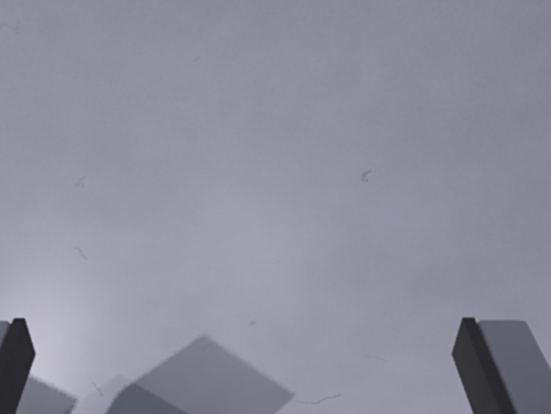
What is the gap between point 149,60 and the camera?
0.483ft

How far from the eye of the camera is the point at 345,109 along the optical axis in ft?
0.517

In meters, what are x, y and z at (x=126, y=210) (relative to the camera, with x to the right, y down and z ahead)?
(-0.044, 0.001, 0.175)

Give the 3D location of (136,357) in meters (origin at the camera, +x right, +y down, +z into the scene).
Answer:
(-0.051, 0.055, 0.216)

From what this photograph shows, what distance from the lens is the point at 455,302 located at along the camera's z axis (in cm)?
20.3

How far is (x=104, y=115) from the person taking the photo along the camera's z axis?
15.6cm

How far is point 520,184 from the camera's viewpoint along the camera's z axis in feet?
0.571

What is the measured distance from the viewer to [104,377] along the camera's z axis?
223 millimetres

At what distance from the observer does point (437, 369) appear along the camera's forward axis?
0.224 m

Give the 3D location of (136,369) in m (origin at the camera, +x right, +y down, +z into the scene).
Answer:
(-0.052, 0.060, 0.221)

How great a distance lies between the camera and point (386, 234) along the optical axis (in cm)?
18.4

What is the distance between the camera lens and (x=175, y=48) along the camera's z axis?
0.478 feet
